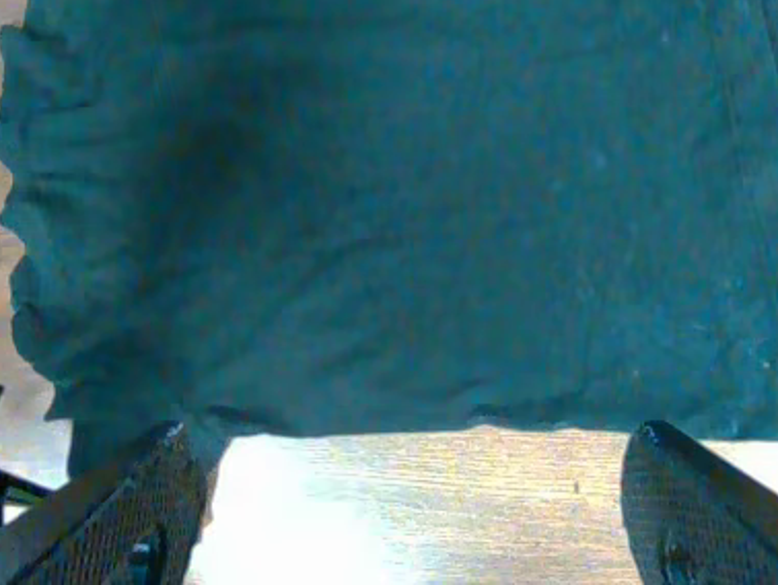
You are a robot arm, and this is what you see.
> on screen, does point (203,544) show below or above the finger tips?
below
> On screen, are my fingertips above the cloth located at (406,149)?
no
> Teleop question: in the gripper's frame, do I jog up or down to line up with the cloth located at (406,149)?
down
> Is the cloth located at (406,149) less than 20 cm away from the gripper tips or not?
no
